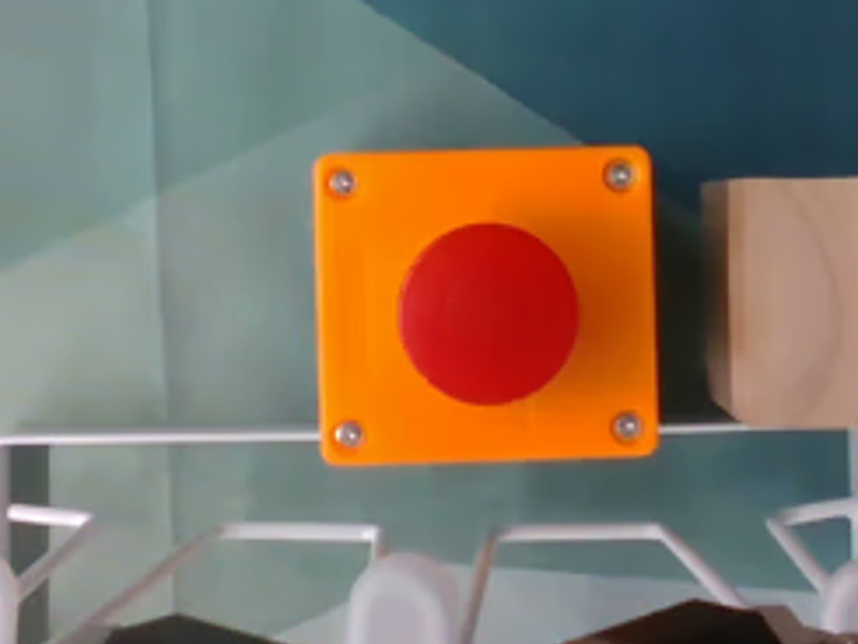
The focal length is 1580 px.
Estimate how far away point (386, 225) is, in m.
0.36
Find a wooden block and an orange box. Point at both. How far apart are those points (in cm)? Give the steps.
Wooden block: pixel (856, 260), depth ≈ 37.3 cm
Orange box: pixel (481, 246), depth ≈ 34.3 cm
Difference in the image plane ≈ 8.9 cm
Depth difference = 37.3 - 34.3 = 3.0 cm
Straight-line distance = √(difference in the image plane² + depth difference²) = √(8.9² + 3.0²) = 9.4 cm
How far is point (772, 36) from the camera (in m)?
0.43
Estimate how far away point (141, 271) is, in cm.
42.7
